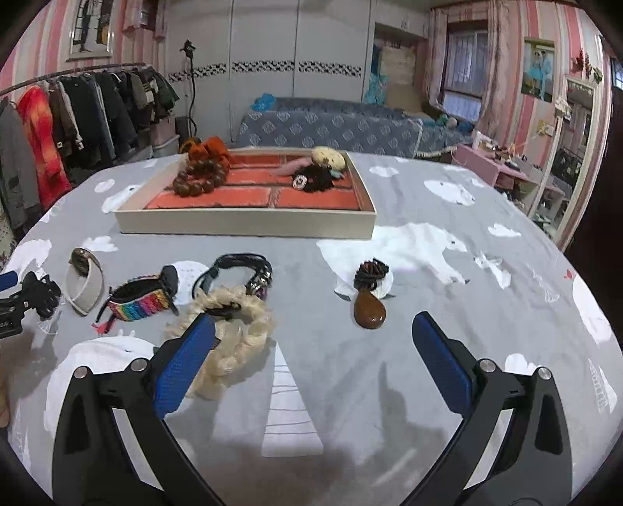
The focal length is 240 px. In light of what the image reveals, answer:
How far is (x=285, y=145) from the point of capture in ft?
4.992

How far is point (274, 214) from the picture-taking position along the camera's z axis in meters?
0.246

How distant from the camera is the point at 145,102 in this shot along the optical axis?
148.0 cm

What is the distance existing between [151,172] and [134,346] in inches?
16.88

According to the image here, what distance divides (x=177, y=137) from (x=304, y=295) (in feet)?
11.055

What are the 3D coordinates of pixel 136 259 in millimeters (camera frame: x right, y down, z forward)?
(-200, 13, 223)

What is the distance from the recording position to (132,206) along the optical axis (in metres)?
0.280

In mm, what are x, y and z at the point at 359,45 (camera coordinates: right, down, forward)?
(703, -2934, 2516)

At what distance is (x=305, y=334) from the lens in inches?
6.75

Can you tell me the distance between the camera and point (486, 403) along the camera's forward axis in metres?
0.043

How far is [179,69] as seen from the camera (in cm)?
239.2

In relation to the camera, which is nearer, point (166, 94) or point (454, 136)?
point (454, 136)

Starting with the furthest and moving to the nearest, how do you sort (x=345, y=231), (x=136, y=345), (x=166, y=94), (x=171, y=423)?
(x=166, y=94), (x=345, y=231), (x=136, y=345), (x=171, y=423)

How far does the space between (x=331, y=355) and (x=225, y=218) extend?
17.7 cm

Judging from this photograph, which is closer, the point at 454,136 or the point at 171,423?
the point at 171,423

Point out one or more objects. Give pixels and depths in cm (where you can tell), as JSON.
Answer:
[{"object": "brown pendant", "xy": [369, 308], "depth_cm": 18.5}, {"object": "mirror", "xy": [572, 155]}, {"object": "cream scrunchie", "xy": [234, 331]}, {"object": "blue-covered bed", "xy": [331, 124], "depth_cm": 147.3}, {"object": "red-lined tray", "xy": [249, 225], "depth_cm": 25.6}]

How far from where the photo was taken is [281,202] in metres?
0.327

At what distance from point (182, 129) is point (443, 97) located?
379.6 centimetres
